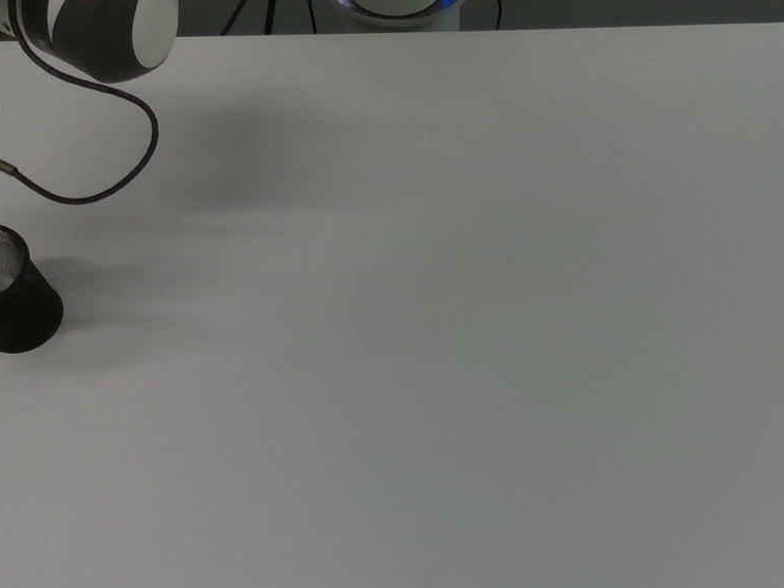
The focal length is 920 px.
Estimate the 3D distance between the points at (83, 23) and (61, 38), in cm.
2.8
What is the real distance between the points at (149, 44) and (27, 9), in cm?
8.4
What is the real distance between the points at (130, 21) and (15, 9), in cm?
8.5
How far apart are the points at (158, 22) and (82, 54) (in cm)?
5.9
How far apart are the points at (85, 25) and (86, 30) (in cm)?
0.3
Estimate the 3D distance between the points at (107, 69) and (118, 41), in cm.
2.9
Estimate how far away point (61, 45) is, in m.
0.669
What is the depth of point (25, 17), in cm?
66.2
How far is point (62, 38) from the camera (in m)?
0.663
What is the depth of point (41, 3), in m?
0.650
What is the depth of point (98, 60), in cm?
66.6
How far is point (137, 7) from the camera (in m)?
0.653
